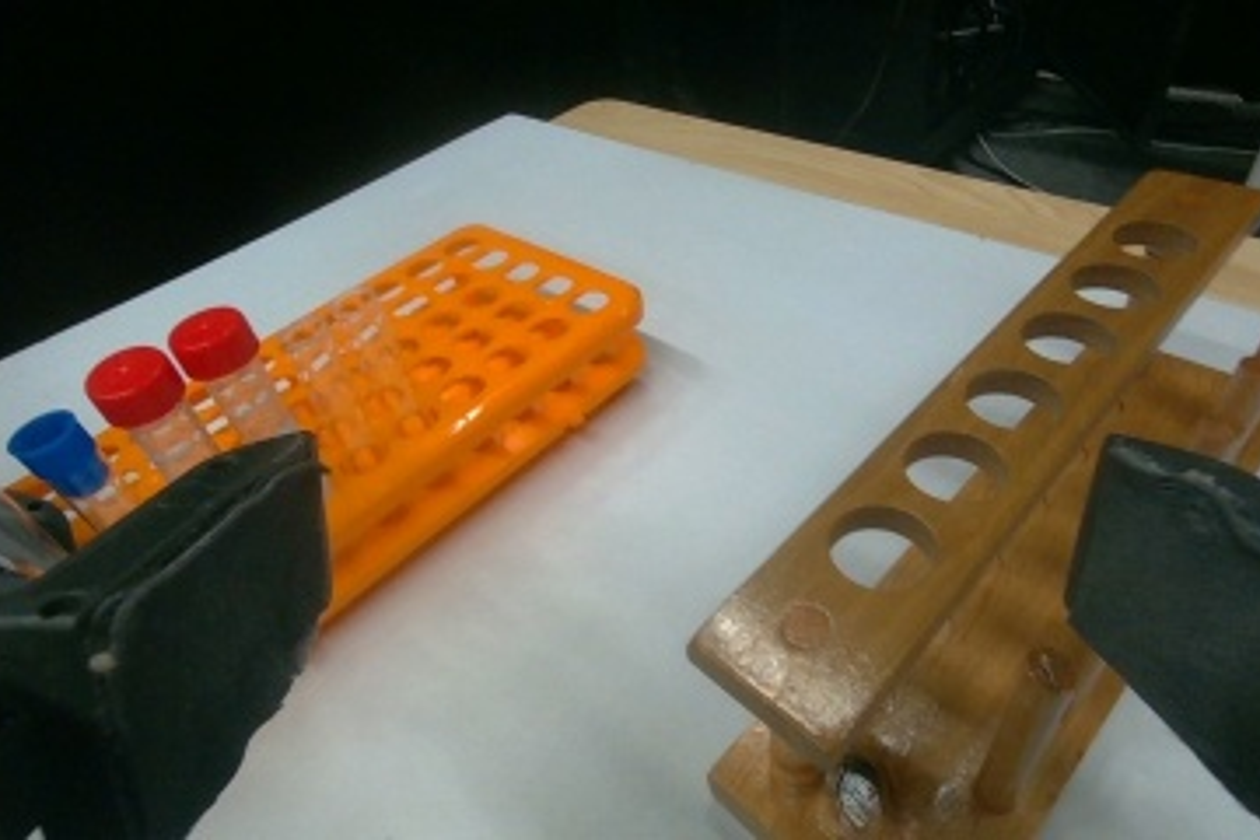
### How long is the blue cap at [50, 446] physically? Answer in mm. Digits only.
24

